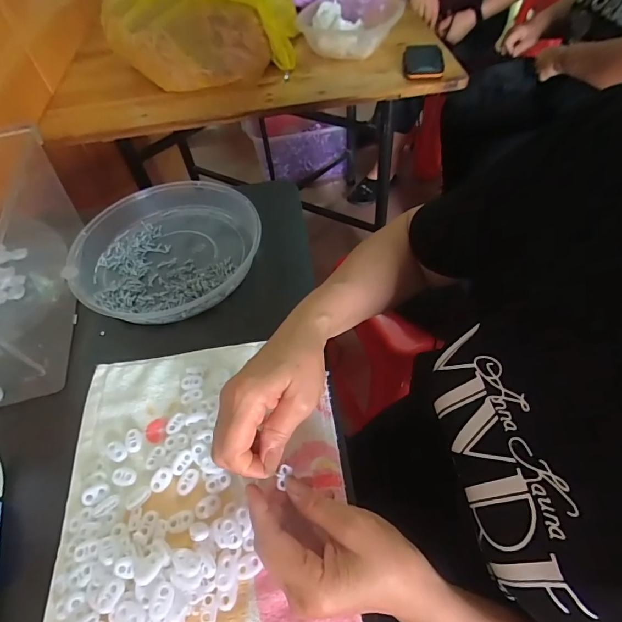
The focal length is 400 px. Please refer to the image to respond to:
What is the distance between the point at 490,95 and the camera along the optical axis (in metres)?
1.127

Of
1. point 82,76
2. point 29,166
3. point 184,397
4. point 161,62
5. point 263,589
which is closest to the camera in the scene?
point 263,589

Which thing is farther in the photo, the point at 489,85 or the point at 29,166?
the point at 489,85

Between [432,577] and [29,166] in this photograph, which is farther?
[29,166]

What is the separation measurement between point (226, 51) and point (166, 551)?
33.98 inches

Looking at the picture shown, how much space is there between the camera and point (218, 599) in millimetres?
295

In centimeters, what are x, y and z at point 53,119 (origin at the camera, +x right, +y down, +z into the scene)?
(-54.6, -40.6, 84.8)

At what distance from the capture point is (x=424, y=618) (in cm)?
26.7

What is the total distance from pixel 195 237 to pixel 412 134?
1327 millimetres

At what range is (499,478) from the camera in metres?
0.287

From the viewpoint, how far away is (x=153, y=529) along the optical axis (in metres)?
0.327

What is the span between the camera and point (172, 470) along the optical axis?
353 mm

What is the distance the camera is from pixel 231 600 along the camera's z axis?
11.68 inches

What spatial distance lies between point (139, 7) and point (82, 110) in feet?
0.789

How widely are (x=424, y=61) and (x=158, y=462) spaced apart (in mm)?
881

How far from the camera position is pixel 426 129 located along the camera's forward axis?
1.612m

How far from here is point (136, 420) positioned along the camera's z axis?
0.393 meters

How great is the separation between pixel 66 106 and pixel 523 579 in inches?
43.76

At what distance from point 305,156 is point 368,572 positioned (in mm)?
1882

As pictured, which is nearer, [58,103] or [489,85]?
[58,103]

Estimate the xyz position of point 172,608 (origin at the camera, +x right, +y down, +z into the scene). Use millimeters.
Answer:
(-98, 212, 285)

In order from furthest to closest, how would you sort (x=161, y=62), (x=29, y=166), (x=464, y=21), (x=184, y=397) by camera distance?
1. (x=464, y=21)
2. (x=161, y=62)
3. (x=29, y=166)
4. (x=184, y=397)

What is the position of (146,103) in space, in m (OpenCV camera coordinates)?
(-0.346, -0.437, 0.845)
